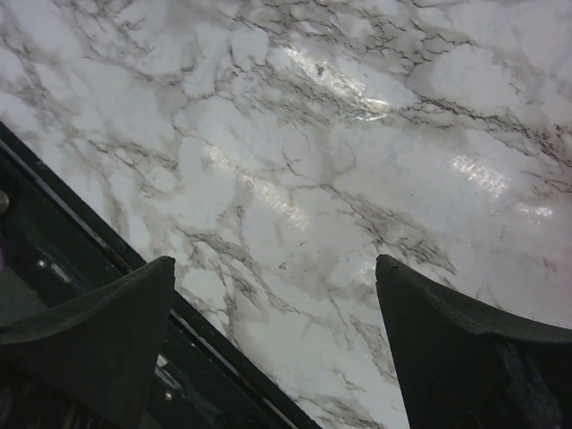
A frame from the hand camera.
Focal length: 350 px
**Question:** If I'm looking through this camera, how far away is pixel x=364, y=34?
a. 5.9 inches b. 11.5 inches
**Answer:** b. 11.5 inches

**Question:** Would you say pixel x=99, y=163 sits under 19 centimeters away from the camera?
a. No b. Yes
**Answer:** a. No

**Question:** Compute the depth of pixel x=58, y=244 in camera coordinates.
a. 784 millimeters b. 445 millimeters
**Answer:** b. 445 millimeters

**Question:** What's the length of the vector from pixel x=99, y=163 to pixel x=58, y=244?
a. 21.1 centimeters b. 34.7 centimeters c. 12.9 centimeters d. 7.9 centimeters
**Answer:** c. 12.9 centimeters

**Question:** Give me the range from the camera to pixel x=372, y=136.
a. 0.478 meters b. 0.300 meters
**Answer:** b. 0.300 meters

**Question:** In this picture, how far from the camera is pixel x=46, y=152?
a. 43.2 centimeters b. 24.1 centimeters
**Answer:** a. 43.2 centimeters

